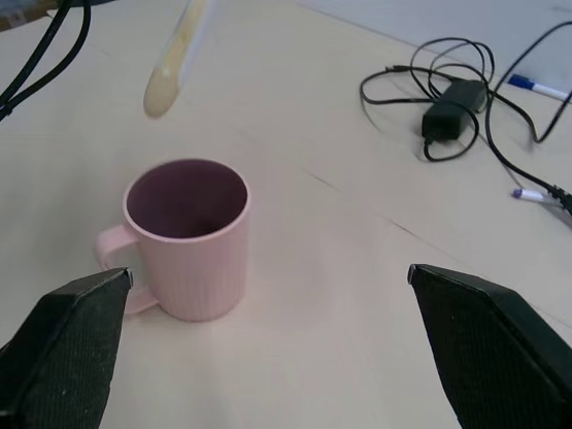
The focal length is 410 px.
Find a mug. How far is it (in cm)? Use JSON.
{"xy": [186, 208], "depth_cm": 29.5}
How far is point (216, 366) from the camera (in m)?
0.28
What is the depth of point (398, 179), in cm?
42.5
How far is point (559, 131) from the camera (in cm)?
48.0
